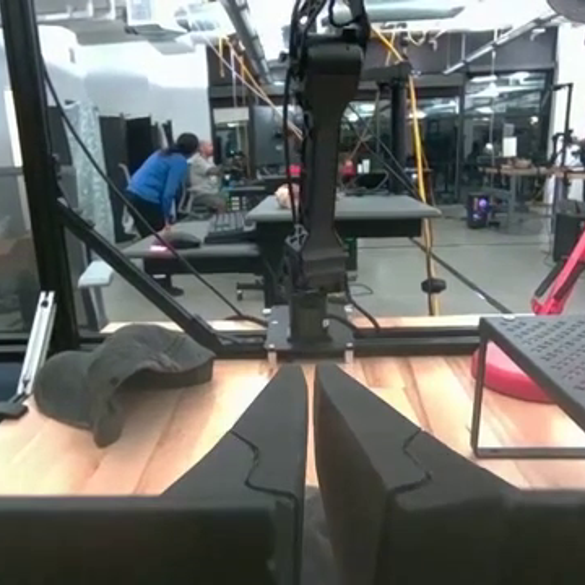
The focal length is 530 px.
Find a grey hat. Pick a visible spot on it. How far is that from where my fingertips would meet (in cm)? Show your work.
Where the fingertips would meet: pixel (311, 386), depth ≈ 10.9 cm
Grey hat: pixel (151, 358), depth ≈ 56.3 cm
Forward = object depth − fingertip depth = 56.3 − 10.9 = 45.4 cm
Right of the fingertips ≈ -12.6 cm
Down from the fingertips ≈ 4.7 cm
Total distance = √(forward² + right² + down²) = √(45.4² + (-12.6)² + 4.7²) = 47.3 cm
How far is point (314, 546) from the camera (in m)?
0.322
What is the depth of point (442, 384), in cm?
65.2
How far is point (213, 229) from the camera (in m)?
1.383
